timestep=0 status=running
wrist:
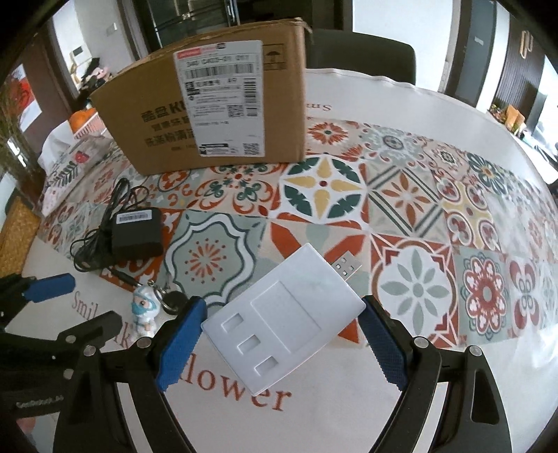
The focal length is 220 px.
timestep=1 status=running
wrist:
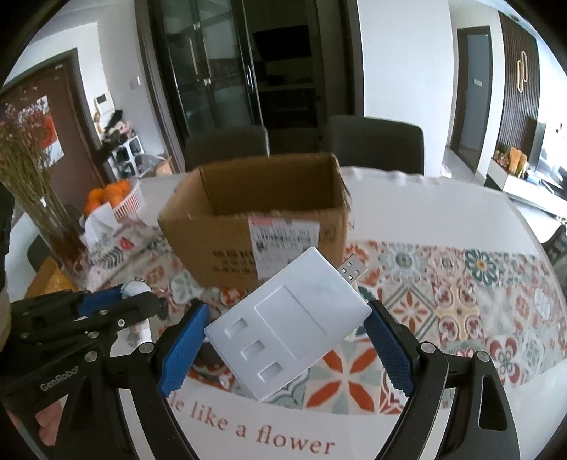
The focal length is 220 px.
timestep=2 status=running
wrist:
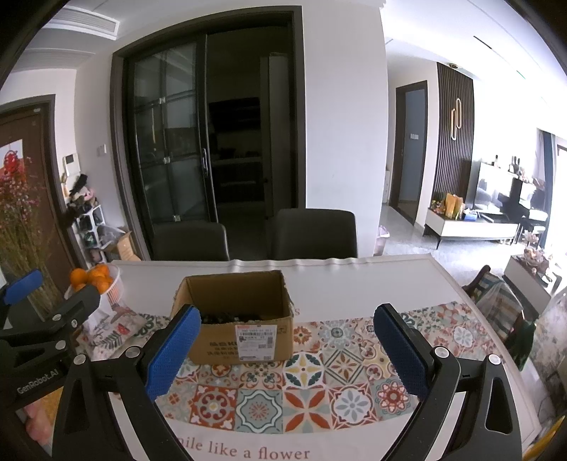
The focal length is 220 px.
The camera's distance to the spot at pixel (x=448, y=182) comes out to 220 cm.
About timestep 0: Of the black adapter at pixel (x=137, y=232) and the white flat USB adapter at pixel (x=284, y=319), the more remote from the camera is the black adapter.
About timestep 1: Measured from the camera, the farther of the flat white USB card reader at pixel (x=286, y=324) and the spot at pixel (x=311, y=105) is the spot at pixel (x=311, y=105).
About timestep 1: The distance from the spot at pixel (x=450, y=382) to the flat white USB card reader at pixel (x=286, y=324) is 8 cm.
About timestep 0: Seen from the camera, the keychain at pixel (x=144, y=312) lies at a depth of 14 cm.
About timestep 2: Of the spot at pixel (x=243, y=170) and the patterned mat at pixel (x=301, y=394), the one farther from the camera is the spot at pixel (x=243, y=170).
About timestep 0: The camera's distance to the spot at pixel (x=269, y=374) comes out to 9 cm.
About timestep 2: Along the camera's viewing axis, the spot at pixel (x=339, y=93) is 119 cm out.
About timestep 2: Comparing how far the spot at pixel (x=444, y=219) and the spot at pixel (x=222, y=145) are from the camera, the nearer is the spot at pixel (x=444, y=219).
